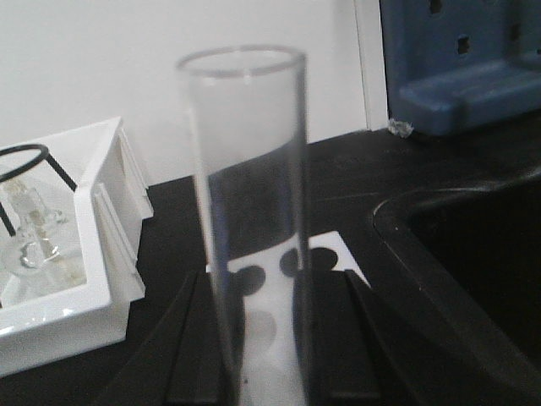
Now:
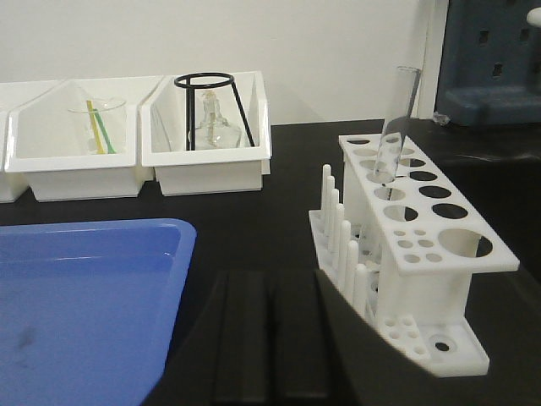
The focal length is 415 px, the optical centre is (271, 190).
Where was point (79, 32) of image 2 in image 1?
out of view
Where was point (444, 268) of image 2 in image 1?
out of view
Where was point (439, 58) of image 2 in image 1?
[380, 45]
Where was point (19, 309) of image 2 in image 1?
out of view
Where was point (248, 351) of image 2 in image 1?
on the gripper
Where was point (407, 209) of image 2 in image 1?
out of view
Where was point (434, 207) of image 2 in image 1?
out of view
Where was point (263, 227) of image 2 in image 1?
out of view
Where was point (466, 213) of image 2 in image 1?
out of view
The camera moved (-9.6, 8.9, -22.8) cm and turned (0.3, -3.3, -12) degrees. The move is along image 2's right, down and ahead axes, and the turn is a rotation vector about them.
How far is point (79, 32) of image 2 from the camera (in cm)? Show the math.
Same point in image 1: out of view, so can't triangulate
Depth ≈ 69.7 cm
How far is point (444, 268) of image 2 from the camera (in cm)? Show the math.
Same point in image 1: out of view, so can't triangulate
Depth ≈ 24.3 cm
